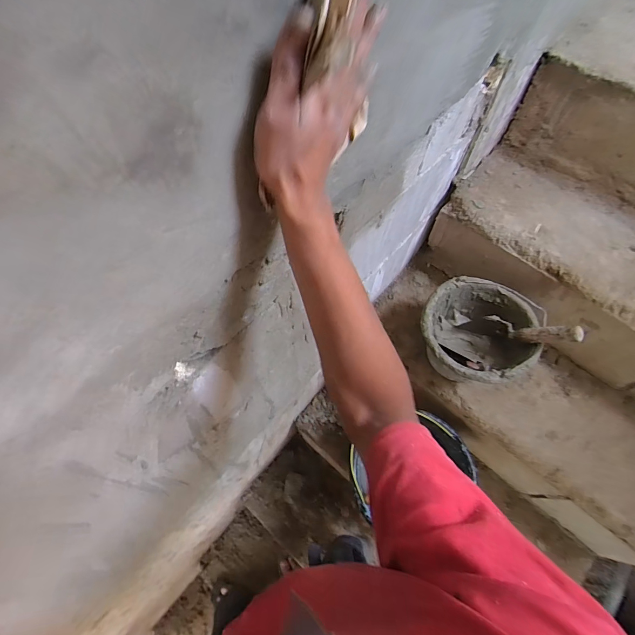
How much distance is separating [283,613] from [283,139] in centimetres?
47.5

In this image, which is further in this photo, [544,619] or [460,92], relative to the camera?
[460,92]

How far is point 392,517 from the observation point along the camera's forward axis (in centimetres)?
28.5

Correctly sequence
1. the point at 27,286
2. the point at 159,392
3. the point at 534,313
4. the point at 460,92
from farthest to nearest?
the point at 534,313 > the point at 460,92 > the point at 159,392 > the point at 27,286

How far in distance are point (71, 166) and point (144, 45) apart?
80mm

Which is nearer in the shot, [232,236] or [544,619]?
[544,619]

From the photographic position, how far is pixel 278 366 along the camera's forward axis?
0.704 m

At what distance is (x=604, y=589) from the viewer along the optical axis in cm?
154.3

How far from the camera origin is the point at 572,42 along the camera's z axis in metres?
0.826

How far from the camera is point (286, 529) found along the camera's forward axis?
45.71 inches

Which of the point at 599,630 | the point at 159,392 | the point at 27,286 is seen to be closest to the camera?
the point at 599,630

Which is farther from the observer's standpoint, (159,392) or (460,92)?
(460,92)

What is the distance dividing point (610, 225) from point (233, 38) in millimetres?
983

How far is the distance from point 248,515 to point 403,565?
1.261m

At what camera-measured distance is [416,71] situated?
42.8cm

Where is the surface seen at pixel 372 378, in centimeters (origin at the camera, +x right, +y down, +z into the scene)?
(5.5, 6.2, 35.8)

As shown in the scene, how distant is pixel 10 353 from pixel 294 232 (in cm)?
22.8

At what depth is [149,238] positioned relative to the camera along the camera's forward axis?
279mm

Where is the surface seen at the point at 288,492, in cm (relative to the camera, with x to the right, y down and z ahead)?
(-9.7, 58.7, 119.8)

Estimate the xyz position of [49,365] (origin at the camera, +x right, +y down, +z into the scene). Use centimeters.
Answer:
(-20.6, 3.7, 27.4)

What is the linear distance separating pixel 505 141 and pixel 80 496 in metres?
1.173

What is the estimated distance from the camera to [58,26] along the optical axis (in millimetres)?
167

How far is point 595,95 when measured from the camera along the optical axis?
0.801 meters
